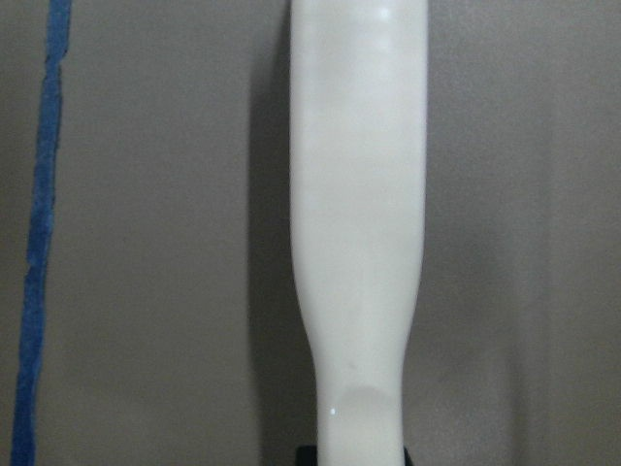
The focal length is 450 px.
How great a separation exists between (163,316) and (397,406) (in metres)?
0.108

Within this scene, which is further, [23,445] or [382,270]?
[23,445]

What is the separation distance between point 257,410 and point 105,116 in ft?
0.450

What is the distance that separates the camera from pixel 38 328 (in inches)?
7.26

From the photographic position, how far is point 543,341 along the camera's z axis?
186 millimetres

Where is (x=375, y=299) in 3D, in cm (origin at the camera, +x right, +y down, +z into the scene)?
(1.7, 1.8, 11.7)

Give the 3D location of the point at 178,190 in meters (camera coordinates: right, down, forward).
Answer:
(-0.056, -0.017, 0.187)

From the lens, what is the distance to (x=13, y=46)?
0.188 metres

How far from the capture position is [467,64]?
0.189 metres

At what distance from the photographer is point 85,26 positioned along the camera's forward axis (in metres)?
0.189

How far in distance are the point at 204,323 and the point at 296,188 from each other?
90 millimetres

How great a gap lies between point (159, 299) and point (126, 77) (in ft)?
0.308

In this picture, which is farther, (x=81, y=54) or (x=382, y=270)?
(x=81, y=54)

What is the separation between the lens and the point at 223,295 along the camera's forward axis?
0.185 meters

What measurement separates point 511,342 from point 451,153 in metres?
0.082

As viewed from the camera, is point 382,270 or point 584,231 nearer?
point 382,270

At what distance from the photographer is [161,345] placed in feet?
0.606

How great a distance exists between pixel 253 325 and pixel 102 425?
0.243ft

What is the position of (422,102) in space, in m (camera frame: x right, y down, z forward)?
(0.031, -0.036, 0.126)

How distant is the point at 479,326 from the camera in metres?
0.186

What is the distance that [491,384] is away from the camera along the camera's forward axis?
0.606ft
